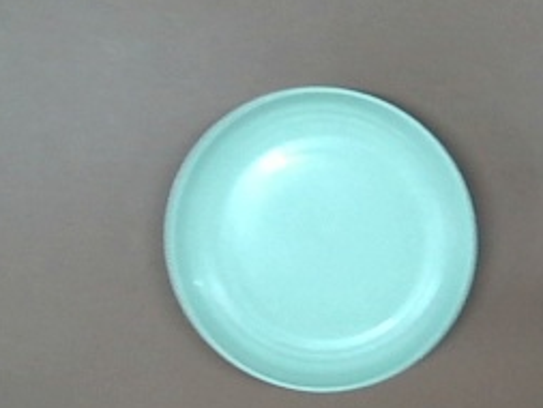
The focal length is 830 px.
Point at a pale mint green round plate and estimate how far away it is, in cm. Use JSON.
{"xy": [318, 228], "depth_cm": 55.7}
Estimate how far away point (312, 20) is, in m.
0.532
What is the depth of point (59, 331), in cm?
58.0
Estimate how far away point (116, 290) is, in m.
0.573
